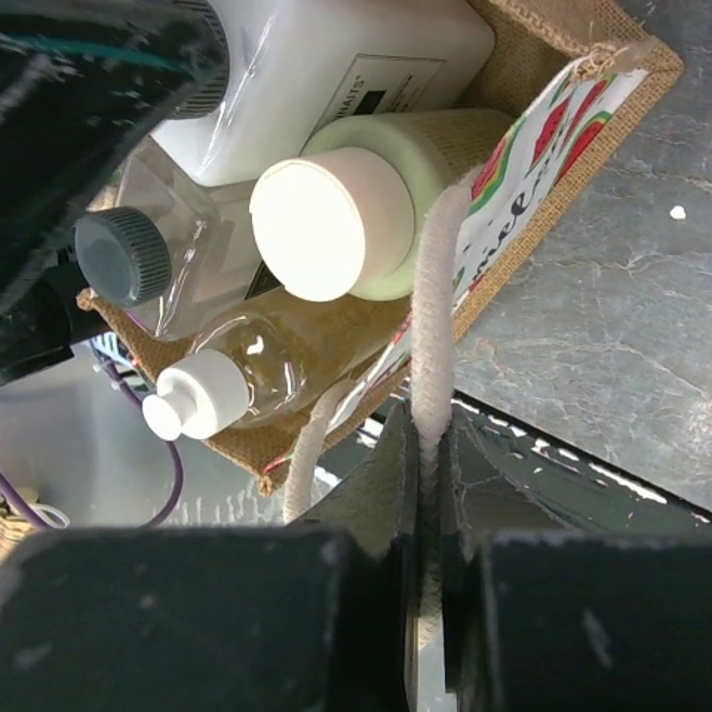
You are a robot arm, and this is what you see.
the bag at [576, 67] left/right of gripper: right
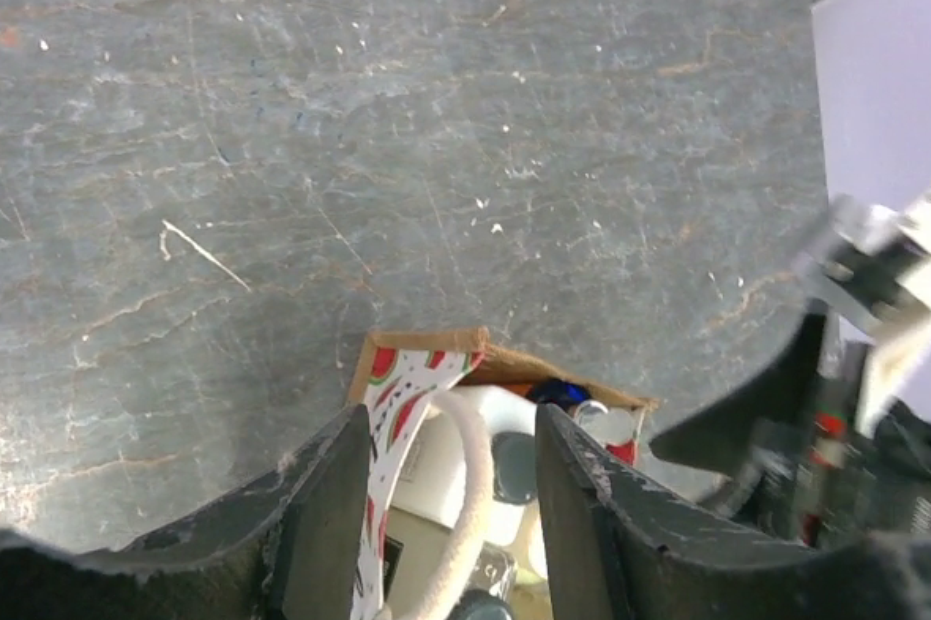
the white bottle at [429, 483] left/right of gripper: left
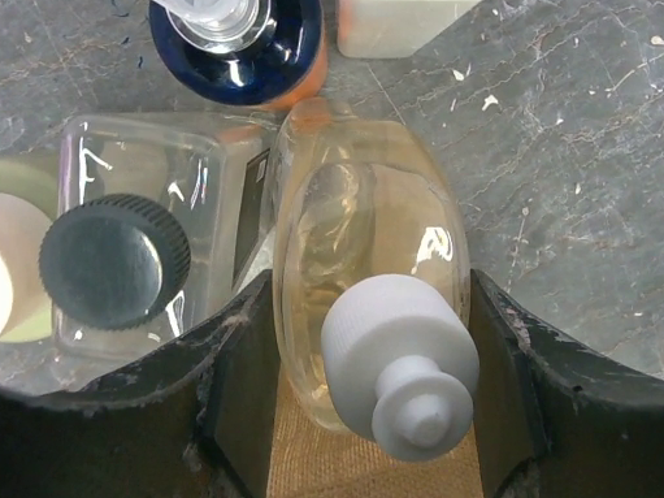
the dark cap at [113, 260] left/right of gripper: left
